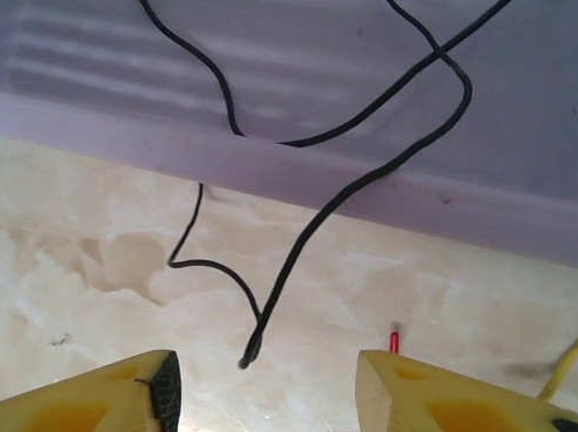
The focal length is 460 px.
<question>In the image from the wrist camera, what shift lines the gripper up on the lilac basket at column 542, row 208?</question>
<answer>4.9 cm right and 3.6 cm up</answer>
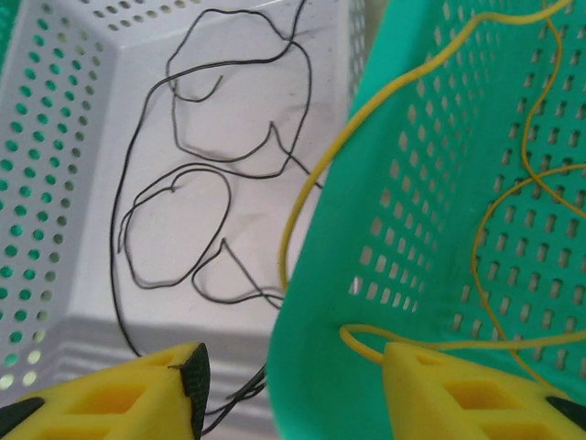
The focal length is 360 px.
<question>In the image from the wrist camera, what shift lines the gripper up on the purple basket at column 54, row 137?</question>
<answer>18.9 cm left and 1.2 cm up</answer>
